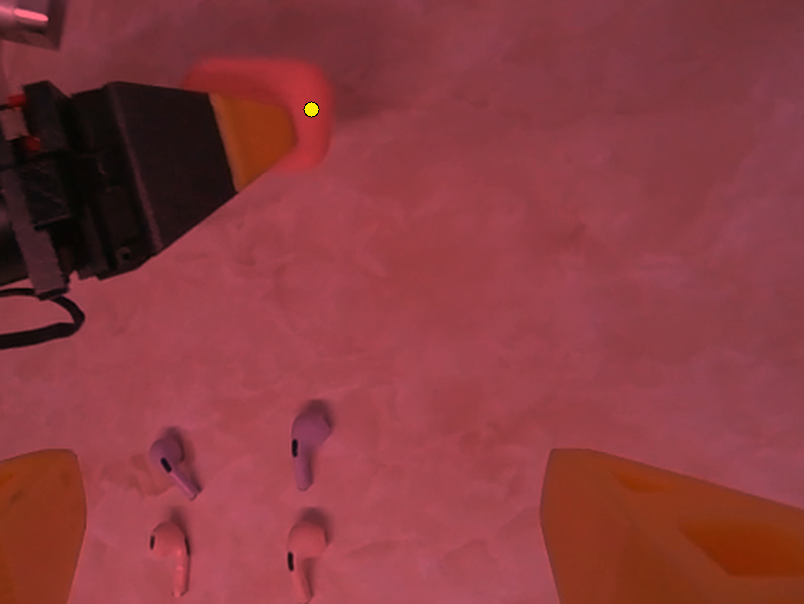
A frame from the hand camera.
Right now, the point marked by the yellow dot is 185 mm from the gripper tips.
